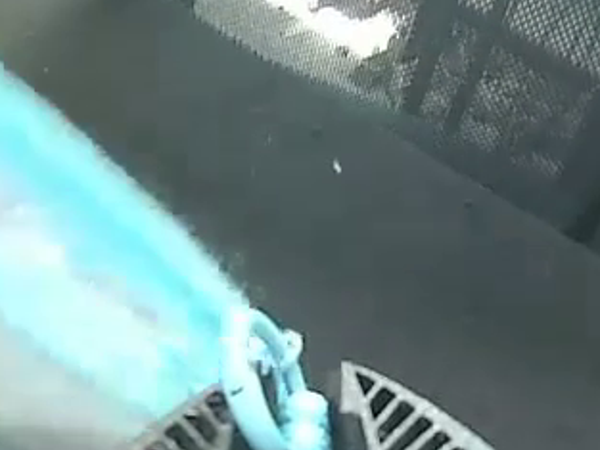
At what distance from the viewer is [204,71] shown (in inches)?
20.50

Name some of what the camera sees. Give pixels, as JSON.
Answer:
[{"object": "mesh chair", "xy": [528, 35]}]

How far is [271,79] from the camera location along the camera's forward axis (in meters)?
0.53

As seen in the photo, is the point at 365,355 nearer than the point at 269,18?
Yes

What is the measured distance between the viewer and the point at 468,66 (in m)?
0.51

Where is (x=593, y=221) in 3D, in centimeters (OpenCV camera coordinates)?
(17.9, -0.2, 52.0)

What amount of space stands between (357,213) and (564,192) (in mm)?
150

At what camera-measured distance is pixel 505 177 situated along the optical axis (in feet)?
1.78

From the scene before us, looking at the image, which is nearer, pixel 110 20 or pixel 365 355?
pixel 365 355

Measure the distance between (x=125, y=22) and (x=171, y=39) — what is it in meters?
0.03

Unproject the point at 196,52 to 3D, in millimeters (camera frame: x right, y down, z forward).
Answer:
(-62, -105, 534)

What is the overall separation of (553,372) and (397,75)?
225 millimetres

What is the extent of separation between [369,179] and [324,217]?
43 millimetres

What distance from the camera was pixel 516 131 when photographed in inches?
20.36

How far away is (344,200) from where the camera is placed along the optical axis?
0.46 m

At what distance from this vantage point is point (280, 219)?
17.32 inches

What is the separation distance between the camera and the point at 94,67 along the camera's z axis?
19.87 inches
